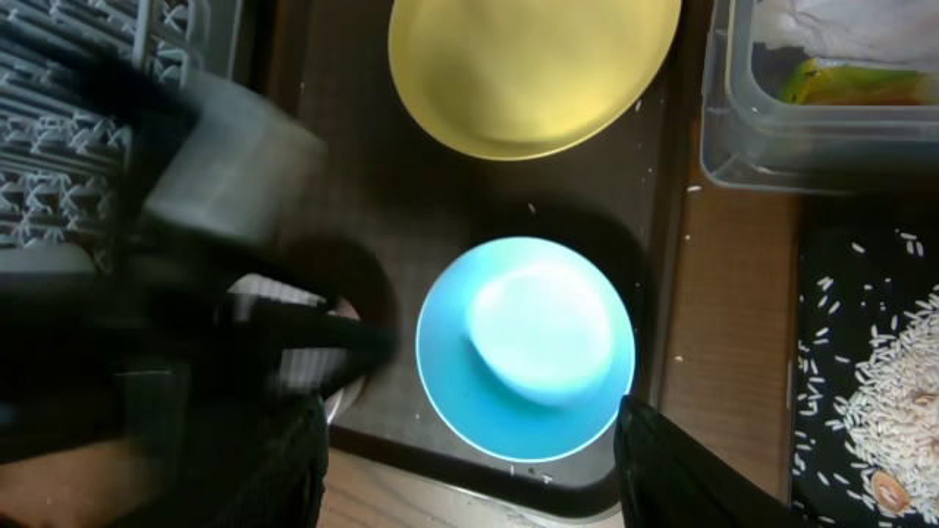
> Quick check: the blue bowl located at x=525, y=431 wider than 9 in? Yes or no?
no
